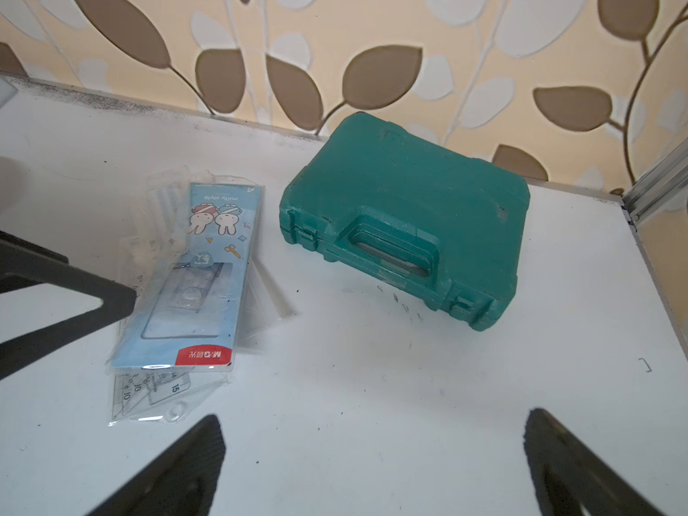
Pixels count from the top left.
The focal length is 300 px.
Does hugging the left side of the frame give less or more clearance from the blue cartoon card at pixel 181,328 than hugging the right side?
less

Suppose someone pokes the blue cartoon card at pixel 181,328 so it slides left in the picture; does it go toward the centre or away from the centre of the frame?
away from the centre

